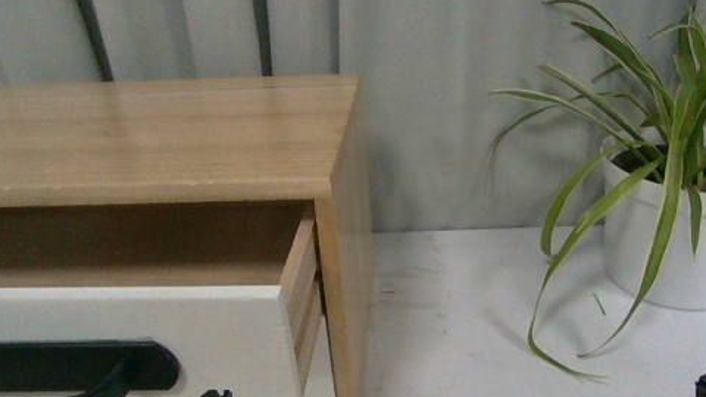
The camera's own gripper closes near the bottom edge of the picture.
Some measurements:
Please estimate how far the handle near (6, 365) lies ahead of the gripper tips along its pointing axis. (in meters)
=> 0.125 meters
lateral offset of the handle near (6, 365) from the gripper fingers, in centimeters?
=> Left: 18.2 centimeters
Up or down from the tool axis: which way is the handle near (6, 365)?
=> Down
